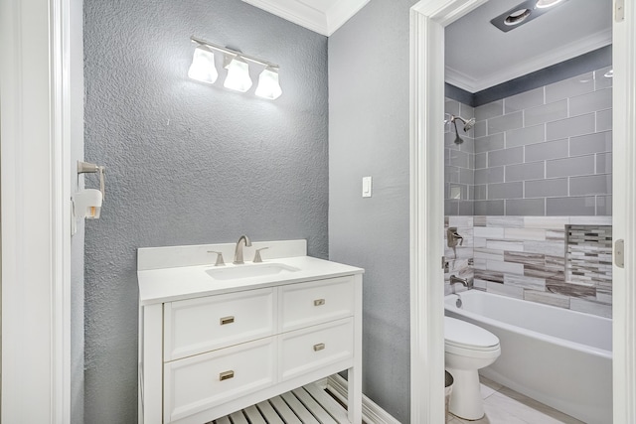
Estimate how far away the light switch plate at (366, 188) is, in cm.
163.3
